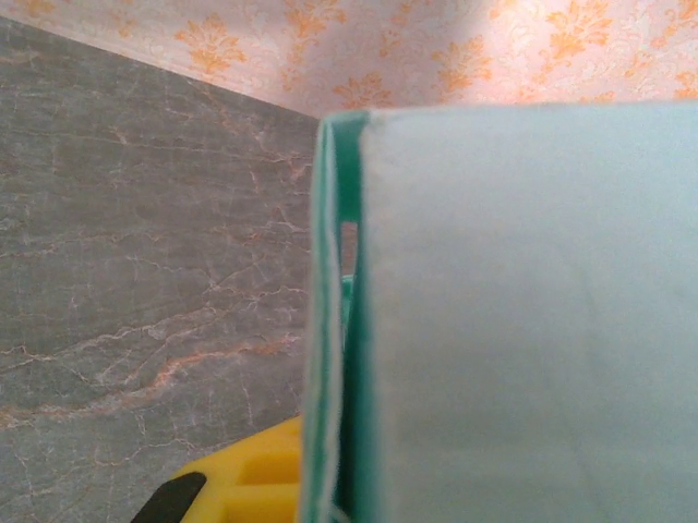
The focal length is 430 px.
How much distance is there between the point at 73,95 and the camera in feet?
1.09

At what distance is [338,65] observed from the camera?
0.38 m

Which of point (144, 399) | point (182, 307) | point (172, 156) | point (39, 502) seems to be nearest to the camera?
point (39, 502)

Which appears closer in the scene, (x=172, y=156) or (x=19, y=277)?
(x=19, y=277)

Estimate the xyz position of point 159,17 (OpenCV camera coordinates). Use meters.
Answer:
(-0.153, -0.204, 0.353)

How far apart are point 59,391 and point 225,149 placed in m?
0.22

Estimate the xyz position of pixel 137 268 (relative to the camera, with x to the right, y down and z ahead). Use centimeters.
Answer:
(-13.2, 0.4, 27.4)

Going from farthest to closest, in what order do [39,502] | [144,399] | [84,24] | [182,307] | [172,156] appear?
[84,24]
[172,156]
[182,307]
[144,399]
[39,502]

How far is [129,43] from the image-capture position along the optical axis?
1.214 ft

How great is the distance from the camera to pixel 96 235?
276 mm

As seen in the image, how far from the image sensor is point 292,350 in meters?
0.28

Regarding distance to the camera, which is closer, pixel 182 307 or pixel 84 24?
pixel 182 307

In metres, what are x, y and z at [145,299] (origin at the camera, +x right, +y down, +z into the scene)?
(-0.123, 0.023, 0.264)

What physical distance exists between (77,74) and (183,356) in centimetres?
26.0

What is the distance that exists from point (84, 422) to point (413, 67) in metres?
0.36

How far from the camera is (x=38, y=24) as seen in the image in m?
0.36

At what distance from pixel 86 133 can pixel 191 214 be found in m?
0.10

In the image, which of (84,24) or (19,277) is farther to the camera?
(84,24)

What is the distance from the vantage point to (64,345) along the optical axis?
234 mm

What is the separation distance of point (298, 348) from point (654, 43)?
1.279ft

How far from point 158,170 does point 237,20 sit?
0.476ft

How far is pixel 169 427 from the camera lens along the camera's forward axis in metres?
0.23

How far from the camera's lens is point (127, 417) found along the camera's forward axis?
22.5 centimetres
